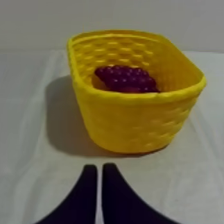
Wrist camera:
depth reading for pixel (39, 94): 529 mm.
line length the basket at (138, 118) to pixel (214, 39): 490 mm.
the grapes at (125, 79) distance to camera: 493 mm.
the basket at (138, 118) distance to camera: 353 mm.
